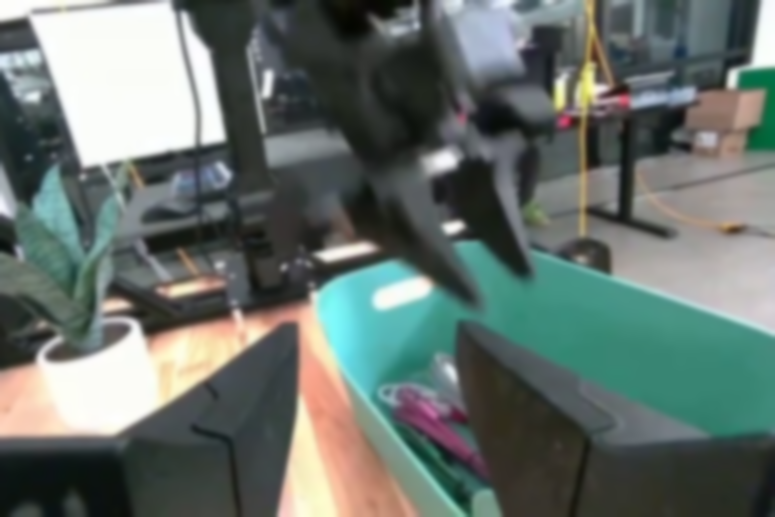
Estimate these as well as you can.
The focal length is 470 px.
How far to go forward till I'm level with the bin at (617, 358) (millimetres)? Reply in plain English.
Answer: 181 mm forward.
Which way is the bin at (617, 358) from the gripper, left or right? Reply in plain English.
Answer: Should be right.
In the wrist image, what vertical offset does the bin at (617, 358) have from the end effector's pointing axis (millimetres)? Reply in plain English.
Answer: Moving 122 mm down aligns it.
